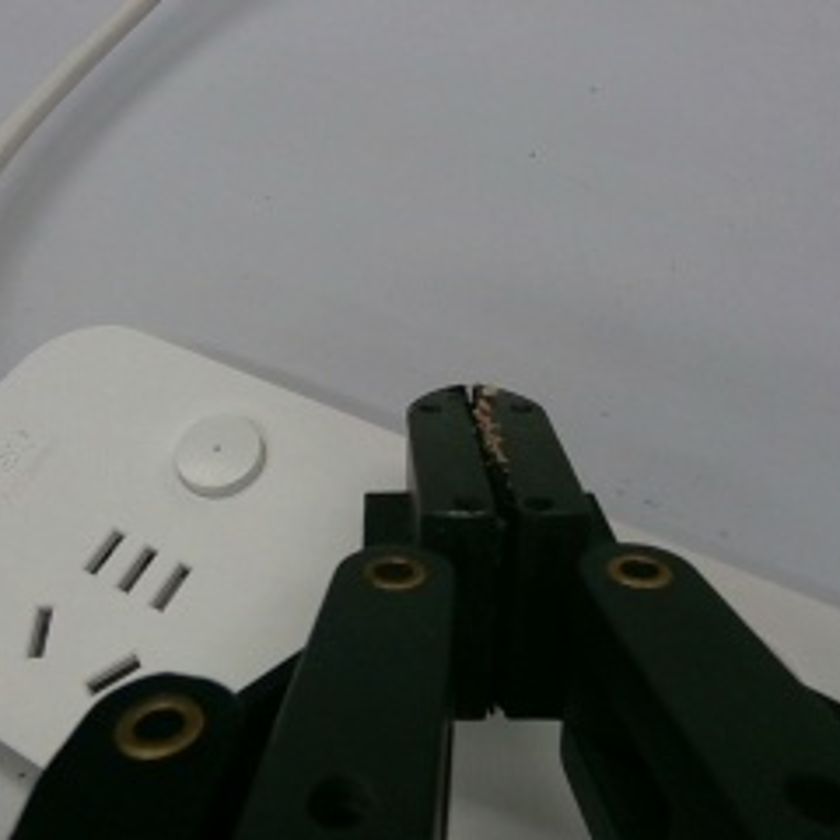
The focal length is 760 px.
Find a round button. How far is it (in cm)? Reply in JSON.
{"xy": [218, 456], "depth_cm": 11.8}
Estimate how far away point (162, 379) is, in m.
0.131
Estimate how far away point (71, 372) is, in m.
0.132
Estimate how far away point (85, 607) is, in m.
0.107
